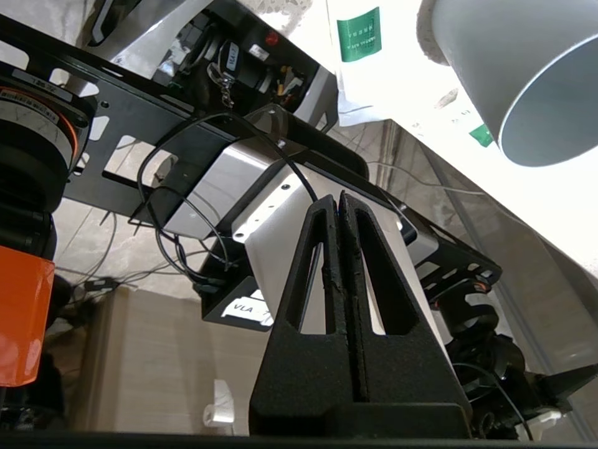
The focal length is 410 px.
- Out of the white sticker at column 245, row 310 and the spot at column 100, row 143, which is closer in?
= spot at column 100, row 143
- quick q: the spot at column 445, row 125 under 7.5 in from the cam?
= no
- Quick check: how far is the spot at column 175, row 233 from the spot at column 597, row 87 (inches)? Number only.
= 15.8
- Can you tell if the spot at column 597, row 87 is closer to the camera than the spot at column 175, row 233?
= yes
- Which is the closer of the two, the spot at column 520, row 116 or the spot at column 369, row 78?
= spot at column 520, row 116
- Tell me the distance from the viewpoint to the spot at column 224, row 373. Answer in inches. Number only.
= 72.7
